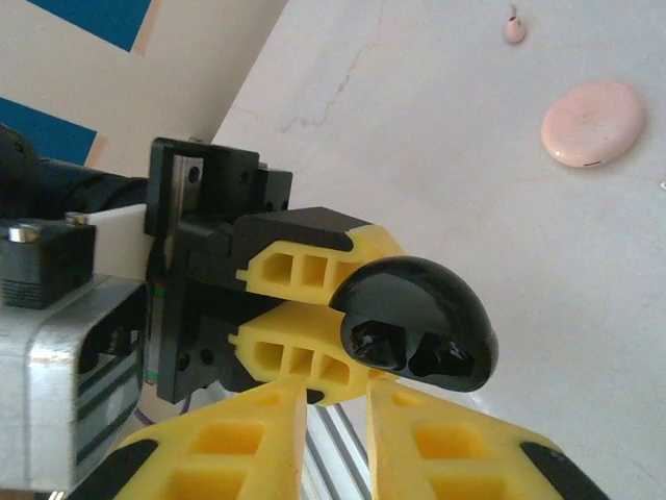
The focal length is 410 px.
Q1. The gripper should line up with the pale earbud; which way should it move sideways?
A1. right

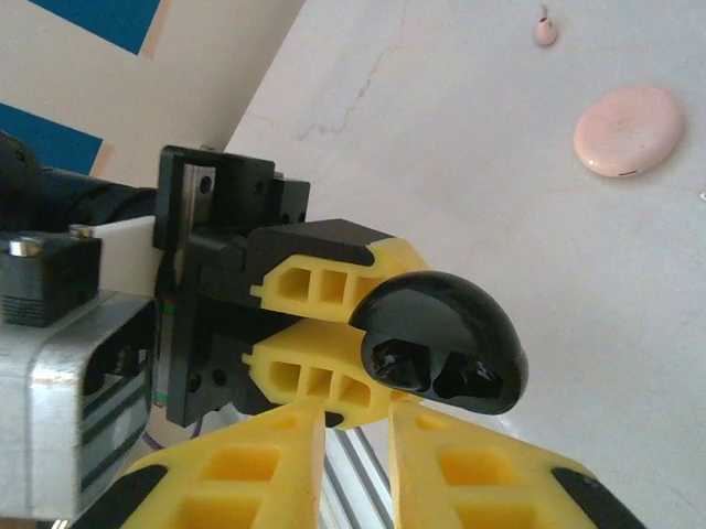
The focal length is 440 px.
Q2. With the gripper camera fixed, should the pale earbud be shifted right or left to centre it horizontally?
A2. left

